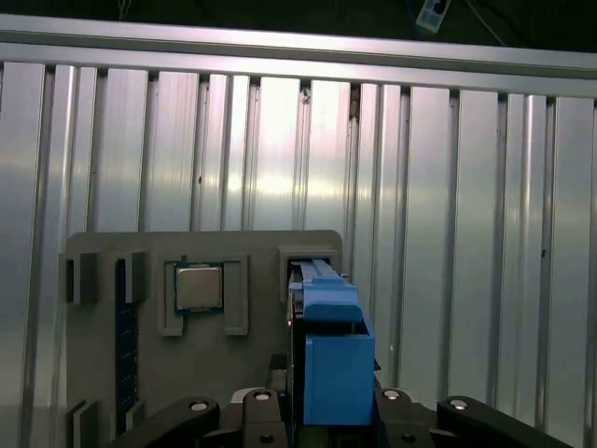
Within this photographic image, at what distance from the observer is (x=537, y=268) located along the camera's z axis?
29.6 centimetres

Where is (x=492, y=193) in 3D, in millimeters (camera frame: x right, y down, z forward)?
(158, -28, 296)

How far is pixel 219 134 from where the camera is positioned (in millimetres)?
292

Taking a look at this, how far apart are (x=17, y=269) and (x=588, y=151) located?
18.28 inches

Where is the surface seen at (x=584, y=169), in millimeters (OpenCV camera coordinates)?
(236, -48, 299)

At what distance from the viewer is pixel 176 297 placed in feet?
0.881

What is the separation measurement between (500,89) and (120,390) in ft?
1.208

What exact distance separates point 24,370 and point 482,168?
0.391 m

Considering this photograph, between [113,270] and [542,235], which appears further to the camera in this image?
[542,235]

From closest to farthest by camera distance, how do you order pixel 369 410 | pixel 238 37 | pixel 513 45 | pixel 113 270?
pixel 369 410 → pixel 113 270 → pixel 238 37 → pixel 513 45

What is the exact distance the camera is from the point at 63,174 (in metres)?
0.287

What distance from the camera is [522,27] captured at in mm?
1173

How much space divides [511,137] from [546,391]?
206mm

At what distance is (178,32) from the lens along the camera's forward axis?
0.290m

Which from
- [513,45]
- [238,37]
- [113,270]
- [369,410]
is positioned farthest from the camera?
[513,45]

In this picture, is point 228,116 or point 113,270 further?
point 228,116

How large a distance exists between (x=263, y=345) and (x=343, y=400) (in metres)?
0.171

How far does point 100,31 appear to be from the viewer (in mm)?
287

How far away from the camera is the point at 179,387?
10.79 inches

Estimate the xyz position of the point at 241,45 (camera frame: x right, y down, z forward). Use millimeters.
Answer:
(-44, -145, 292)

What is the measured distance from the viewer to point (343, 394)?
113 millimetres

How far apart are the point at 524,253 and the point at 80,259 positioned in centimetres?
33.8
